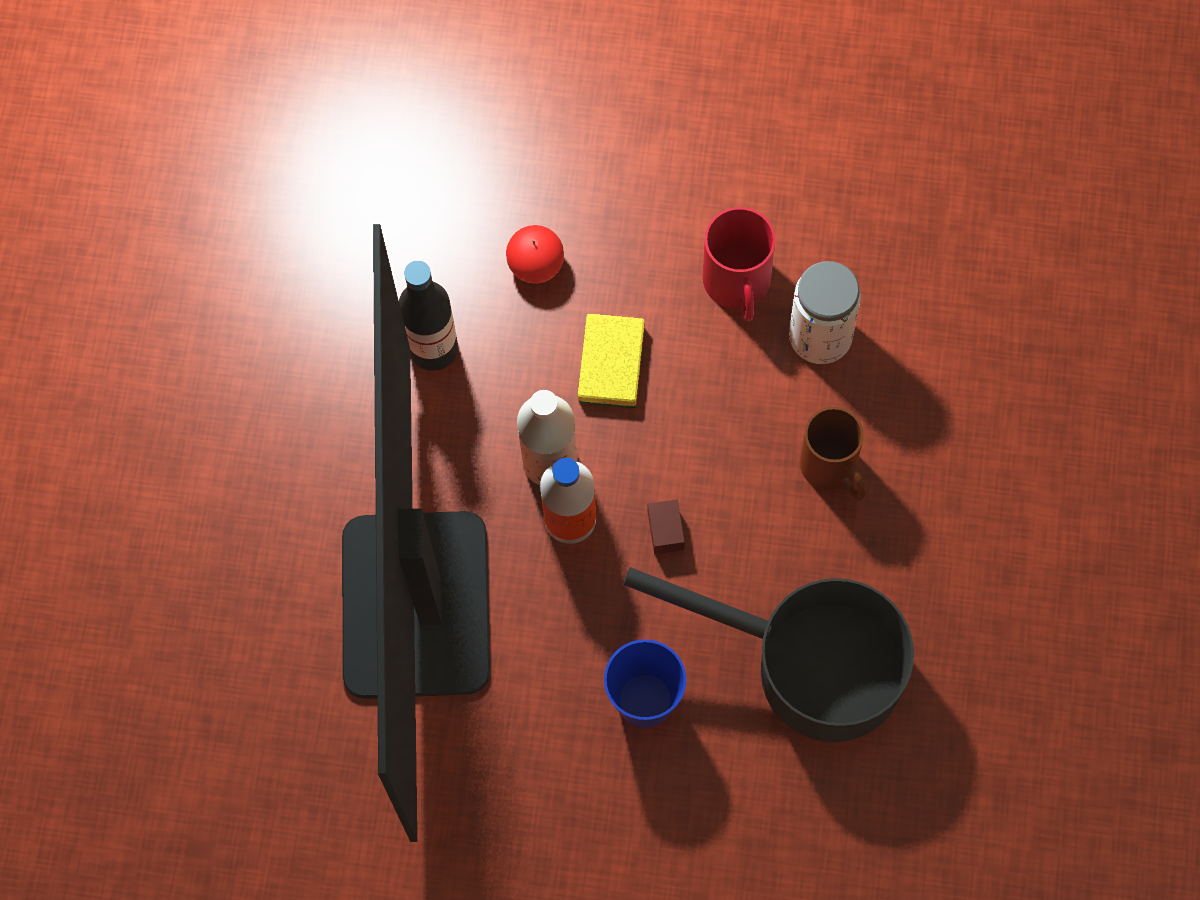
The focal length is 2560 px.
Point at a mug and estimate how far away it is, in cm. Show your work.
Position in the image: (833, 451)
Endpoints: (833, 407), (833, 489)
Span in pixels = 489 − 407 = 82 px
True span ≈ 10.1 cm
Distance = focal length × true span ÷ span in pixels = 2560 × 10.1 ÷ 82 = 315.3 cm
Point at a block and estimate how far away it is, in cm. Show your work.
Position in the image: (665, 526)
Endpoints: (662, 502), (669, 551)
Span in pixels = √((669 − 662)² + (551 − 502)²) = 49 px
True span ≈ 5.9 cm
Distance = focal length × true span ÷ span in pixels = 2560 × 5.9 ÷ 49 = 308.2 cm
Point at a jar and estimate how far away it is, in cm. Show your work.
Position in the image: (824, 312)
Endpoints: (793, 306), (856, 319)
Span in pixels = √((856 − 793)² + (319 − 306)²) = 64 px
True span ≈ 7.4 cm
Distance = focal length × true span ÷ span in pixels = 2560 × 7.4 ÷ 64 = 296.0 cm
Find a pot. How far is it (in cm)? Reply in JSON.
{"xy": [818, 652], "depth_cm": 295.6}
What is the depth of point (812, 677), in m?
2.95
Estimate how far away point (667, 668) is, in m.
2.90
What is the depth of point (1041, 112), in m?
3.18
